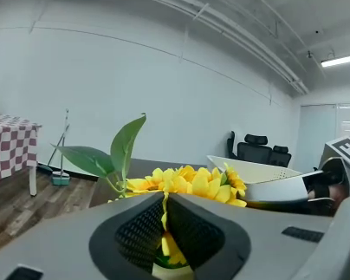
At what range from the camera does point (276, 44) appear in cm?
222.4

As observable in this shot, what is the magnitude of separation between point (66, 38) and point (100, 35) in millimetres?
514

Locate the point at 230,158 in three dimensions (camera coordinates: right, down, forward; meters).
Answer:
(0.913, 0.313, 2.109)

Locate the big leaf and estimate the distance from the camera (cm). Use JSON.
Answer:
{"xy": [123, 151], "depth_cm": 13.6}

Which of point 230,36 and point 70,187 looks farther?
point 230,36

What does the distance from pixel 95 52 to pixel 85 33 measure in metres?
0.380

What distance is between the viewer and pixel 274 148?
2.534m

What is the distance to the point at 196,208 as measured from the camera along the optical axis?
0.267ft

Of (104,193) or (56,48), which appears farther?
(56,48)

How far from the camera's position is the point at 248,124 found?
2.410m

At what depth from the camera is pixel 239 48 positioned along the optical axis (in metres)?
2.173

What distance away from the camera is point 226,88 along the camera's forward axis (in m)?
2.146

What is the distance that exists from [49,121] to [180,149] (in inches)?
75.30

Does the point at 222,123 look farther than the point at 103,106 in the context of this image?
Yes

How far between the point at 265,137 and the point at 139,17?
2627 millimetres

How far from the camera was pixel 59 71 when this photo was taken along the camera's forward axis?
4.098 feet

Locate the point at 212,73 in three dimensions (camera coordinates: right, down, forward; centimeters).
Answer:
(65.4, -110.9, 201.8)

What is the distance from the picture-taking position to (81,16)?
1169 millimetres
